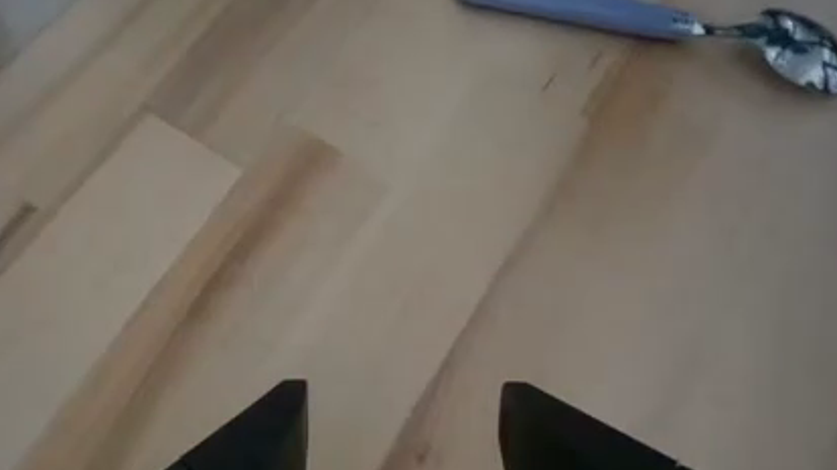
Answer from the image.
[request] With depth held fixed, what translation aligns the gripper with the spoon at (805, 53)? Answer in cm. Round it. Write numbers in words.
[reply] Right by seventeen centimetres and up by six centimetres.
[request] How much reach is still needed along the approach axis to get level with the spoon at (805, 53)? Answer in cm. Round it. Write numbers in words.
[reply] Eighteen centimetres.
